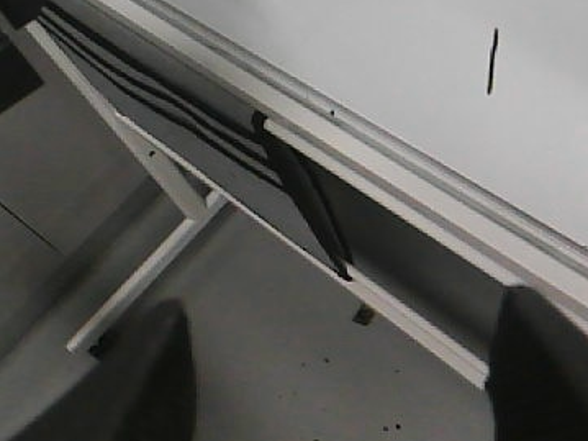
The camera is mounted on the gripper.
**the depth at the surface at column 446, row 371 (metres)?**
1.236 m.

**Could you estimate how far the surface at column 64, row 300 is from the camera (metres)?**
1.466 m.

**How much larger is the depth of the surface at column 249, row 250 than that of the surface at column 18, row 12 (metres)?**
1.159 m.

**0.16 m — is the surface at column 556, row 284 closer than that to the camera? Yes or no?**
No.

**Estimate the distance from the camera to the surface at column 85, row 423. Measure in metres.**
0.083 m.

